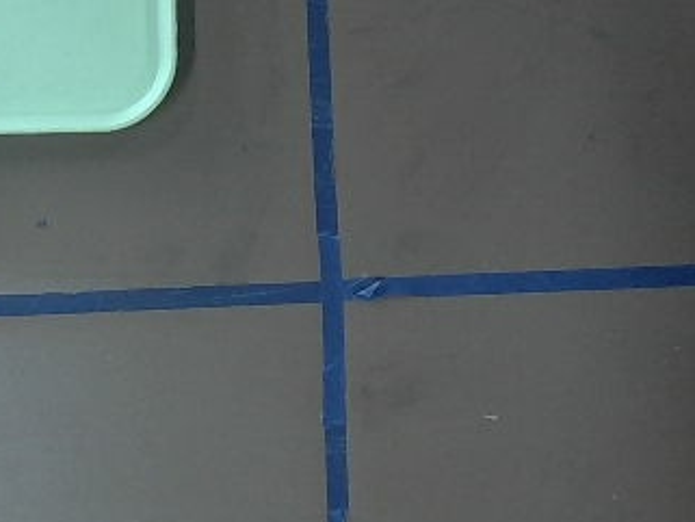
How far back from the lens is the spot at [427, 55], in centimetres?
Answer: 47.0 centimeters
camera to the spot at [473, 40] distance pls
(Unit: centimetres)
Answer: 47.2 centimeters
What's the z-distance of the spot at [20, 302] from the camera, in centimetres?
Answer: 46.2 centimeters
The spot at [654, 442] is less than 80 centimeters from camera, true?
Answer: yes
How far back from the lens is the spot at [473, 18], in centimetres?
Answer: 47.1 centimeters
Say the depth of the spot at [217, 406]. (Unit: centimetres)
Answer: 47.2 centimeters
